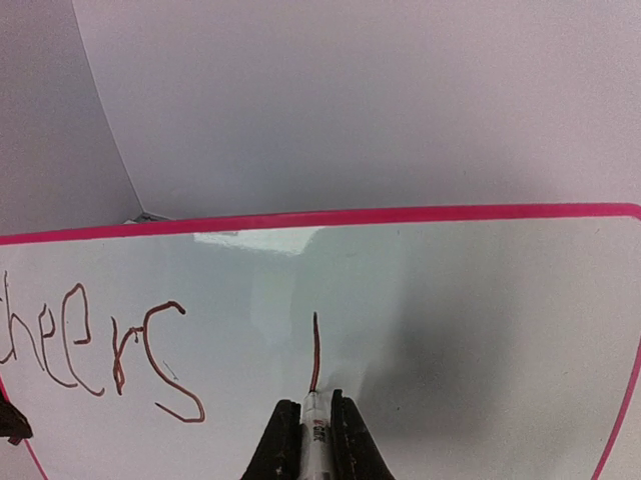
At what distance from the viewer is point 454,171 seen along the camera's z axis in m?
0.352

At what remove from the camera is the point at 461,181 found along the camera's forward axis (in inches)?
13.99

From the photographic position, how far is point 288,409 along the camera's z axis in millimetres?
81

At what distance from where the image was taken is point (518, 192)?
12.72 inches

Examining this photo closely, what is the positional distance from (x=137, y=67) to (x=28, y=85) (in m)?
0.231

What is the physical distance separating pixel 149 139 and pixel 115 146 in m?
0.148

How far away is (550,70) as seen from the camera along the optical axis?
22.9 cm

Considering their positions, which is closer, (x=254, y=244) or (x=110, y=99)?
(x=254, y=244)

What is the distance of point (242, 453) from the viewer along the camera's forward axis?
13.8cm

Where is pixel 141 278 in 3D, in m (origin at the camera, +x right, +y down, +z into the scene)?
(-0.077, 0.017, 0.143)

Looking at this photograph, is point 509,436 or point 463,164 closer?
point 509,436

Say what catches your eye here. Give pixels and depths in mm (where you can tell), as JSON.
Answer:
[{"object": "white marker pen", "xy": [313, 438], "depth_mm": 74}, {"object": "lone vertical stroke", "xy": [316, 350]}]

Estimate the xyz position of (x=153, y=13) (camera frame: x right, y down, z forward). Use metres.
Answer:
(-0.242, -0.345, 0.408)

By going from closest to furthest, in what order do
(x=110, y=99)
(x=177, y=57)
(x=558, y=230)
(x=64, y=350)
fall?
(x=558, y=230) < (x=64, y=350) < (x=177, y=57) < (x=110, y=99)

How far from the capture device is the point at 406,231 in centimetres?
11.9

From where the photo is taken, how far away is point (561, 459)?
11.4cm

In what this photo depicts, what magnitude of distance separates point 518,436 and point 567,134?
276 millimetres

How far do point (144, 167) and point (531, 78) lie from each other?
0.699m
